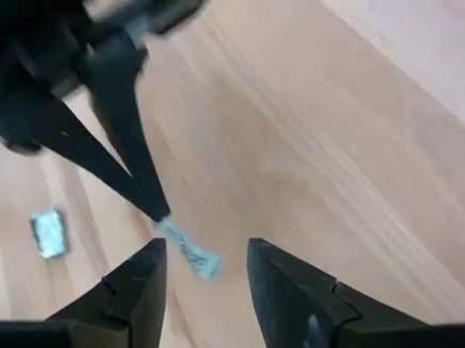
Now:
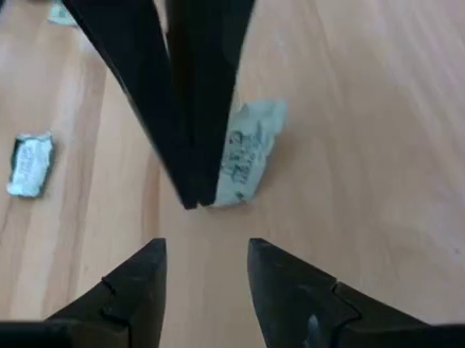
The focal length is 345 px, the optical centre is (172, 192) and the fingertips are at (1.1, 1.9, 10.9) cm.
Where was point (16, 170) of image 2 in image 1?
[41, 240]
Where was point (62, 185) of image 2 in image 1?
[78, 237]
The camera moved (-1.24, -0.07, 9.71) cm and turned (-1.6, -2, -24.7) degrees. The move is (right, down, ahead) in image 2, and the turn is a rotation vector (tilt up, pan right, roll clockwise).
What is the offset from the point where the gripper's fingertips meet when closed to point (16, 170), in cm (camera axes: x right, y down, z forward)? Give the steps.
Same point in image 1: (41, 240)
Lens distortion: small
With the camera's turn undone = (41, 240) rotated by (1.6, 2, 24.7) degrees = (49, 174)
Shift in x = 49 - 16 = 33 px
Pixels from centre = 49 - 172 = -123 px
Depth = (focal length · move right - pixels from centre · move ahead) / shift = (345 · (-1.24) - (-123) · 9.71) / 33 = (-427.8 - (-1194.33)) / 33 = 766.53 / 33 = 23.2 cm
Right of the camera = (x - centre x) · depth / focal length = (16 - 172) · 23.2 / 345 = -10.5 cm
Down from the camera = (y - centre y) · depth / focal length = (170 - 192) · 23.2 / 345 = -1.5 cm
From the fingertips = (right, down, depth) - fingertips = (-10.5, -1.5, 23.2) - (1.1, 1.9, 10.9) = (-11.6, -3.4, 12.3) cm
Would closing now pinch that exact spot? no
